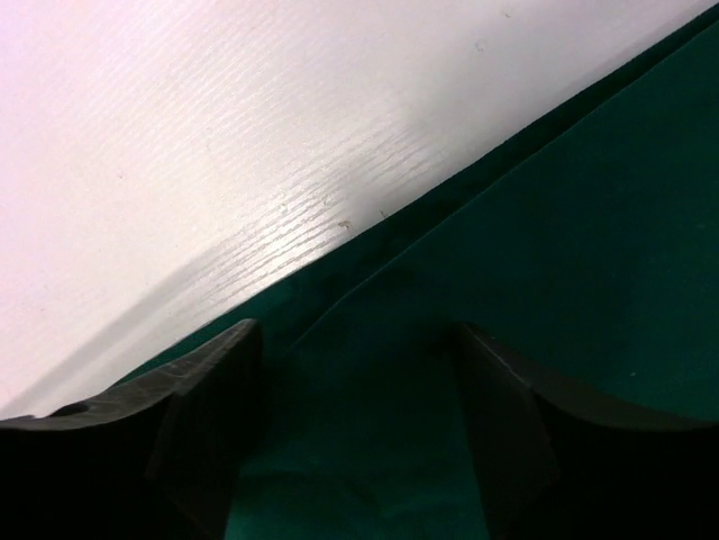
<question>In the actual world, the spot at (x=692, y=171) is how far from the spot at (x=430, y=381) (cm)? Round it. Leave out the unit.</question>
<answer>11</answer>
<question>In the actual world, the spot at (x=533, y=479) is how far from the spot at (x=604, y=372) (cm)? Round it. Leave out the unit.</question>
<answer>9</answer>
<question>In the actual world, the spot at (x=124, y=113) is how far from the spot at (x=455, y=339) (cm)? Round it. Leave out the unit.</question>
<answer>16</answer>
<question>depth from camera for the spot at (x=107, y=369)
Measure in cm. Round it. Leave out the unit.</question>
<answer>21</answer>
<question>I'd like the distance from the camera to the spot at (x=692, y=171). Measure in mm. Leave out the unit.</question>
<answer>137</answer>
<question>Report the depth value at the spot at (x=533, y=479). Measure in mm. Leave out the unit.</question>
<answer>78</answer>
